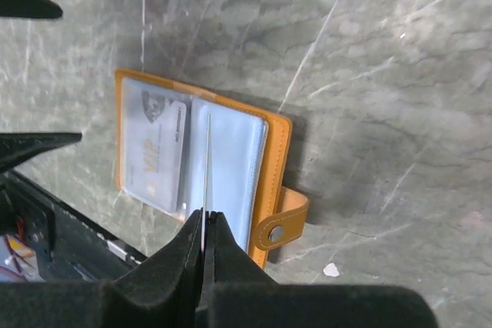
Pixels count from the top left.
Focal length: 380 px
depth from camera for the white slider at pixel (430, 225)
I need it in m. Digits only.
Not in the image.
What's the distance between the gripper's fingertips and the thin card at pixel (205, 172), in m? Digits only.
0.099
